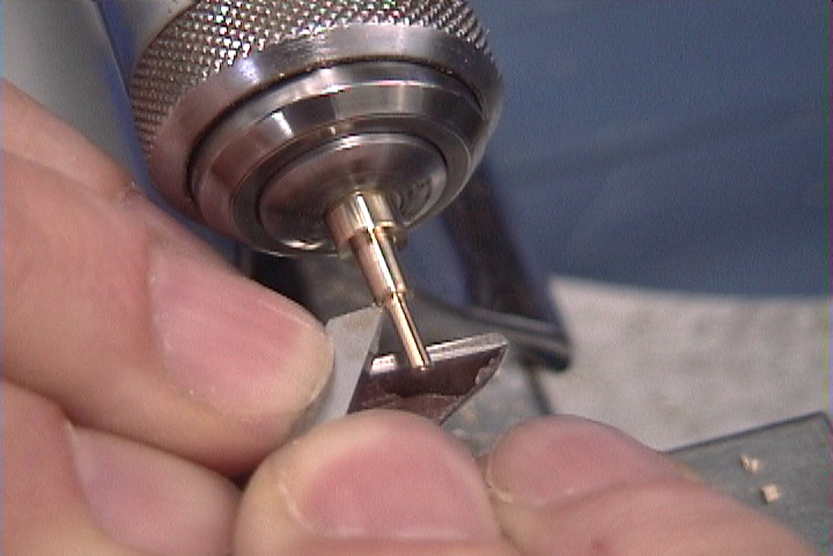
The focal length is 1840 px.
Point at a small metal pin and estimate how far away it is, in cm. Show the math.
Pixel: (378, 262)
Endpoints: (353, 195), (422, 368)
Apparent size = sqrt((422 - 353)^2 + (368 - 195)^2) = 186 px
Real size ≈ 1.5 cm
Depth = focal length * real size / apparent size = 1840 * 1.5 / 186 = 14.8 cm
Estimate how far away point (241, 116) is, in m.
0.14
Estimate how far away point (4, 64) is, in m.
0.17
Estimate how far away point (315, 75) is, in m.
0.14
